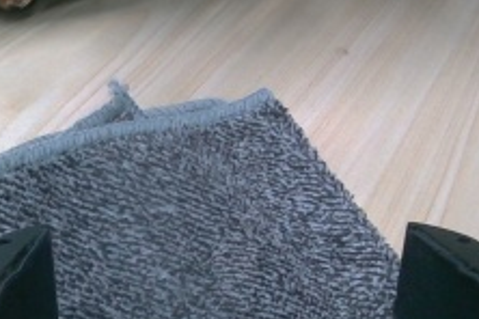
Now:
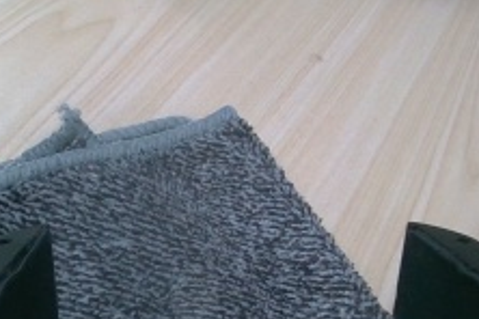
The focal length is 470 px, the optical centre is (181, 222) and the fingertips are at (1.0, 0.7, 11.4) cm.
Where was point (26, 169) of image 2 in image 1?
[80, 137]
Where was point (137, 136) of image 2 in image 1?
[178, 113]
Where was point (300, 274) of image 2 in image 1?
[333, 246]
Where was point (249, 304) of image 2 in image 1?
[286, 271]
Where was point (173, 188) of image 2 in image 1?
[214, 162]
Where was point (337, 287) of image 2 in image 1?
[369, 258]
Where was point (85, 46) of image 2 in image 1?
[122, 33]
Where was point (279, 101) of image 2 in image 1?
[307, 90]
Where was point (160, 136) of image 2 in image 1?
[202, 114]
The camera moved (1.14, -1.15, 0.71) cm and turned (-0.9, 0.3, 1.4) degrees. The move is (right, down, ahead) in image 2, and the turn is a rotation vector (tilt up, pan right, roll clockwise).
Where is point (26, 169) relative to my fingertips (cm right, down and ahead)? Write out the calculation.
In image 1: (80, 137)
Lens distortion: small
With the camera's turn undone = (80, 137) rotated by (0.9, -0.3, -1.4) degrees = (75, 132)
Disparity in x = 75 - 26 = 49 px
Pixels from centre = 75 - 181 = -106 px
Depth = (focal length * move right - pixels from centre * move ahead) / disparity = (470 * 1.14 - (-106) * 0.71) / 49 = (535.8 - (-75.26)) / 49 = 611.06 / 49 = 12.5 cm
Right of the camera = (x - centre x) * depth / focal length = (26 - 181) * 12.5 / 470 = -4.1 cm
Down from the camera = (y - centre y) * depth / focal length = (169 - 222) * 12.5 / 470 = -1.4 cm
Offset = (right, down, depth) - fingertips = (-4.1, -1.4, 12.5) - (1.0, 0.7, 11.4) = (-5.1, -2.1, 1.1) cm
Would the fingertips close on that exact spot? no
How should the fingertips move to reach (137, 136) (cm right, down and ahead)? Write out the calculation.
In image 1: (178, 113)
Lens distortion: small
With the camera's turn undone = (178, 113) rotated by (0.9, -0.3, -1.4) degrees = (173, 105)
Disparity in x = 173 - 137 = 36 px
Pixels from centre = 173 - 181 = -8 px
Depth = (focal length * move right - pixels from centre * move ahead) / disparity = (470 * 1.14 - (-8) * 0.71) / 36 = (535.8 - (-5.68)) / 36 = 541.48 / 36 = 15.0 cm
Right of the camera = (x - centre x) * depth / focal length = (137 - 181) * 15.0 / 470 = -1.4 cm
Down from the camera = (y - centre y) * depth / focal length = (136 - 222) * 15.0 / 470 = -2.7 cm
Offset = (right, down, depth) - fingertips = (-1.4, -2.7, 15.0) - (1.0, 0.7, 11.4) = (-2.4, -3.4, 3.6) cm
Would the fingertips close on that exact spot? no
